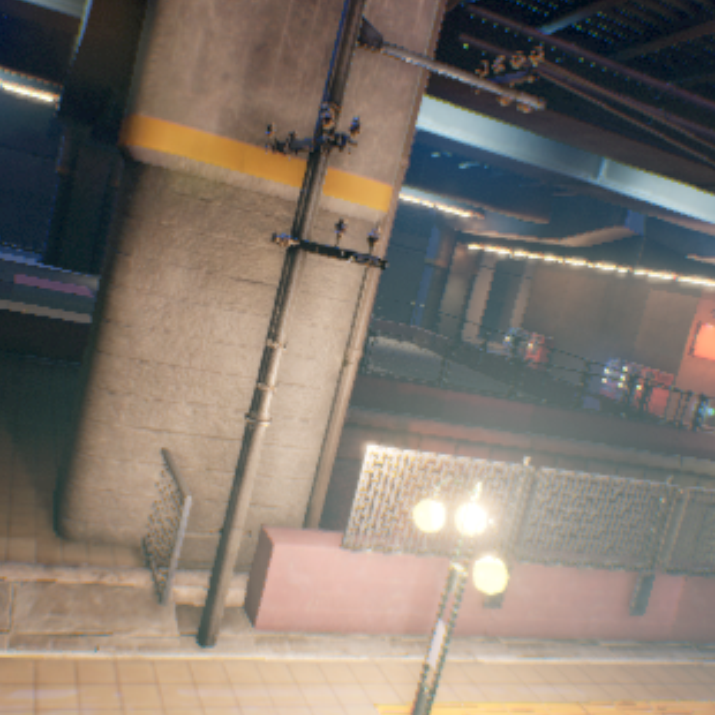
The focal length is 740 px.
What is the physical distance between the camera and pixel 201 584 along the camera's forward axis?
8.22m

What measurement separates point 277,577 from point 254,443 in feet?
5.58

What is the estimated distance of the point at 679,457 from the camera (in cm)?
2499

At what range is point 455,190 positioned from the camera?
3289 cm

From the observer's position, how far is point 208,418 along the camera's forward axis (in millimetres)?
8845

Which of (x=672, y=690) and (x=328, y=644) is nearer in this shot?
(x=328, y=644)

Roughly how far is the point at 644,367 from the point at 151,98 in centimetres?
3276

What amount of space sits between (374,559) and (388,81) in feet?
18.3

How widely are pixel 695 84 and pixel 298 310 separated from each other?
1090 cm

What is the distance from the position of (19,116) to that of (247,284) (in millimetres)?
42249

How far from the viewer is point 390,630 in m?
8.74

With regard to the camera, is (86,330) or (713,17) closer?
(713,17)

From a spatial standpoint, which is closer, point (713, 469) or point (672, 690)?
point (672, 690)

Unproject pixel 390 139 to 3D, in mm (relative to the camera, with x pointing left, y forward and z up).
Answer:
(-389, 8971, 2695)

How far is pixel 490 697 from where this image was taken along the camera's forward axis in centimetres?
804

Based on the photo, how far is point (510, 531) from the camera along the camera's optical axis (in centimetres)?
892

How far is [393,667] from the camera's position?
8.10m

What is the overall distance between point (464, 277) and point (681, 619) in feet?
118

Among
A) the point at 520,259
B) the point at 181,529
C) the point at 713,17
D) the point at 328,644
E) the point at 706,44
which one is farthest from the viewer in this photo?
the point at 520,259

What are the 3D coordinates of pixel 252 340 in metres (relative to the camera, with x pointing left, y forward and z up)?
(1.29, 8.85, 0.23)

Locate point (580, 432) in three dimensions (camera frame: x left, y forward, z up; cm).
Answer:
(-682, 2355, -225)

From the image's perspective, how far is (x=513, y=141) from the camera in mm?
20675

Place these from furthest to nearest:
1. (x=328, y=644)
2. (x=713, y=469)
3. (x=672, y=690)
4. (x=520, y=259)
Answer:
(x=520, y=259), (x=713, y=469), (x=672, y=690), (x=328, y=644)
